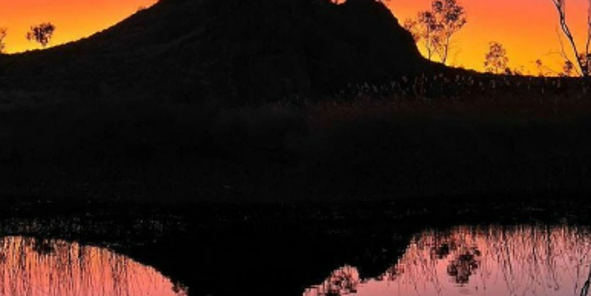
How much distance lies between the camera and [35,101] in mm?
67178

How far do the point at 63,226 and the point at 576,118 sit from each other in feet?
53.0

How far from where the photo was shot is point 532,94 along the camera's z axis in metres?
33.0

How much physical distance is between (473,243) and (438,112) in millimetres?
11023

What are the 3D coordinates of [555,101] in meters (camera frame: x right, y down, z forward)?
(8.24, -1.46, 29.61)

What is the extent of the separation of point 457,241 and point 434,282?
11.7 ft

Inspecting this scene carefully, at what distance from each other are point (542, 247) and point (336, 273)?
444 cm

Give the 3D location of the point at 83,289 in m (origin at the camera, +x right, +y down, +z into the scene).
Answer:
(-3.44, 2.29, 14.88)

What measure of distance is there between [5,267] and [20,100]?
54.3m

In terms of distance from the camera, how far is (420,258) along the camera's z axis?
666 inches

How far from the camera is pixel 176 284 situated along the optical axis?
595 inches

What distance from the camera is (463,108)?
2956 centimetres

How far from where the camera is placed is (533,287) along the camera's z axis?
14.6m

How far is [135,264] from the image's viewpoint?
54.8ft

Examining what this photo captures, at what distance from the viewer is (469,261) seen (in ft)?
54.6

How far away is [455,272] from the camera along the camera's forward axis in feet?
51.7

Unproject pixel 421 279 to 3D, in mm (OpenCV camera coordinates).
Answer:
(2067, 2158, 15244)
